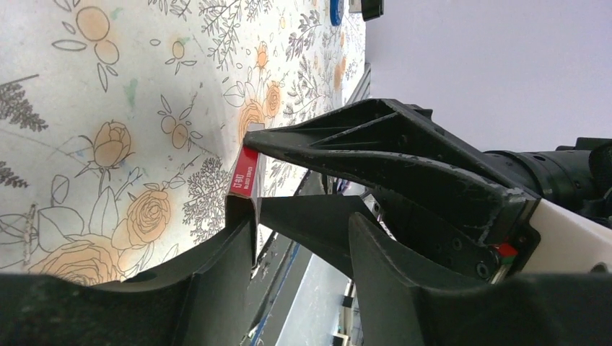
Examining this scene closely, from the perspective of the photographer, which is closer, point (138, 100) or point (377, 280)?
point (377, 280)

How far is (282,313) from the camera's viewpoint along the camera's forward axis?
1.113 feet

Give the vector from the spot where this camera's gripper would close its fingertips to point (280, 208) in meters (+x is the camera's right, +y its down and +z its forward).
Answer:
(-0.013, 0.000, 0.030)

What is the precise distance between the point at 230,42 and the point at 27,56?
11.4cm

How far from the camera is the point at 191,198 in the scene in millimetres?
174

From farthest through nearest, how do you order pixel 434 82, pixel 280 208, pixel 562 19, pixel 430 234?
pixel 434 82 → pixel 562 19 → pixel 280 208 → pixel 430 234

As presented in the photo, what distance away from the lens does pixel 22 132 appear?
0.306ft

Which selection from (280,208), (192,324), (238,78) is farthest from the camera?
(238,78)

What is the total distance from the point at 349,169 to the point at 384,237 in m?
0.041

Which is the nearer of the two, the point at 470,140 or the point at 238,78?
the point at 238,78

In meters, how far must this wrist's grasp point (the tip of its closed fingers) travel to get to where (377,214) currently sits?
0.063

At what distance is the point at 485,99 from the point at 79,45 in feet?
2.486

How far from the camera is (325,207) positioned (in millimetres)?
186

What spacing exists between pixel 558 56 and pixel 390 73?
31.9cm

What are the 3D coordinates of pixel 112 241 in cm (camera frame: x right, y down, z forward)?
(-8.2, 2.7, 12.8)

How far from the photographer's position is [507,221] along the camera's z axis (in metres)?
0.107

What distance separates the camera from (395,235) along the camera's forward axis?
174mm

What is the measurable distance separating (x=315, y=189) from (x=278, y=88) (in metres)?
0.171

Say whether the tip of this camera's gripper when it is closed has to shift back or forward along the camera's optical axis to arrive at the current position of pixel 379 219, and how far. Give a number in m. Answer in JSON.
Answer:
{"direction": "forward", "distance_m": 0.044}

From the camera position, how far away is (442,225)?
140mm

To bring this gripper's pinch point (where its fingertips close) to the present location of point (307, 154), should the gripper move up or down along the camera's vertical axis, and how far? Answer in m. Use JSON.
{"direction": "up", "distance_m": 0.029}

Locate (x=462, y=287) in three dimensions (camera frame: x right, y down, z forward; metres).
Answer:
(0.032, 0.023, 0.063)

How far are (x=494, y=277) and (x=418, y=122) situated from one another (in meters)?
0.073

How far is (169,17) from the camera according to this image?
0.141 metres

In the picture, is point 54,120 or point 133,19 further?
point 133,19

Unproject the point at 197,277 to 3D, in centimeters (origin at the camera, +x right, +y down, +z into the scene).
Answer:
(-2.5, 2.3, 7.1)

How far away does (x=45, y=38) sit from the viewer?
0.096m
